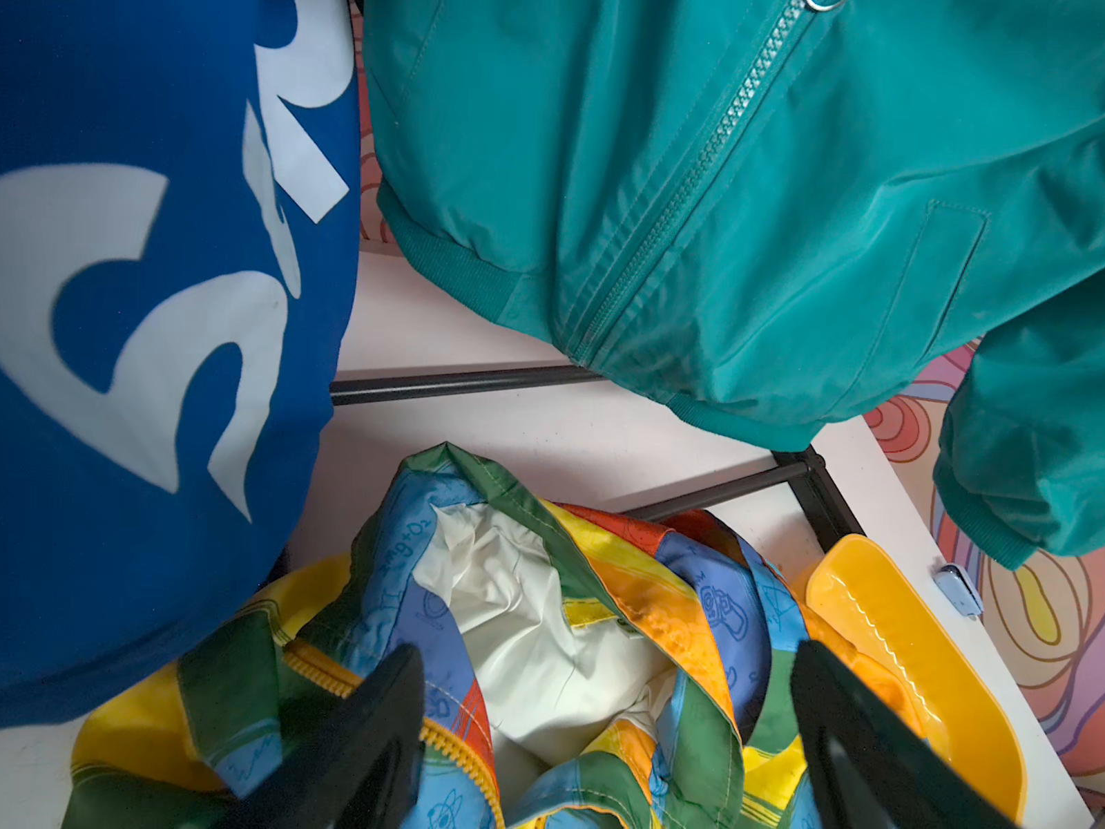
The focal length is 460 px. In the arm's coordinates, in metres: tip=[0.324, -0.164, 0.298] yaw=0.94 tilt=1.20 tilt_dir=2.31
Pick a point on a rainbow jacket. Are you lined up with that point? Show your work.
Rainbow jacket: pixel (587, 545)
Where the gripper would land if lowered vertically: (465, 738)
Error right in the picture ≈ 0.055 m
Error up in the picture ≈ 0.090 m
Picture right, in the arm's axes = (cos(yaw), sin(yaw)) = (cos(0.94), sin(0.94)) = (0.590, 0.808)
Picture up, in the arm's axes = (-sin(yaw), cos(yaw)) = (-0.808, 0.590)
Move = error right × picture right + error up × picture up = 0.055 × (0.590, 0.808) + 0.090 × (-0.808, 0.590) = (-0.040, 0.098) m
Goal = tip + move = (0.324, -0.164) + (-0.040, 0.098) = (0.284, -0.066) m
Length of the move = √((-0.040)² + 0.098²) = 0.106 m
Lined up (within 0.02 m)? 0.106 ≥ 0.02, so no
